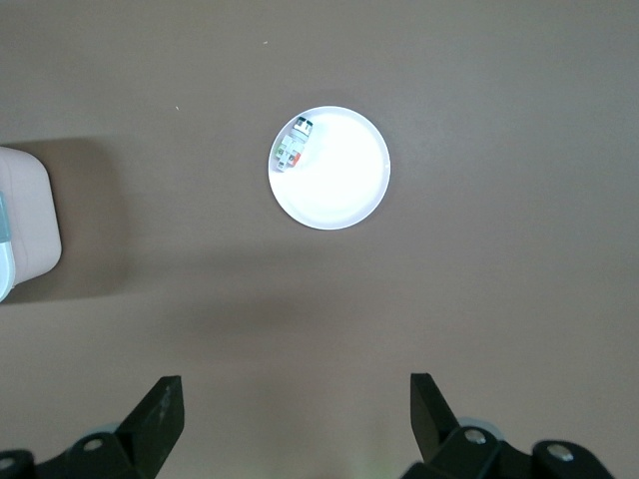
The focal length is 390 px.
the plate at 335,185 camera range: 0.601 m.
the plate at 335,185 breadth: 0.183 m.
